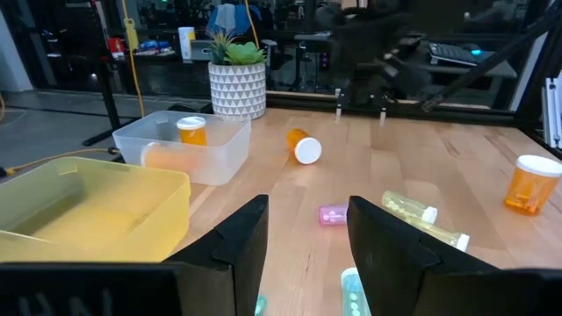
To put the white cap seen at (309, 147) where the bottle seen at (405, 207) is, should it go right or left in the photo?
right

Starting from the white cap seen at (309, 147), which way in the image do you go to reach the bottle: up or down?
down

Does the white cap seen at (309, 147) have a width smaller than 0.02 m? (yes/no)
No

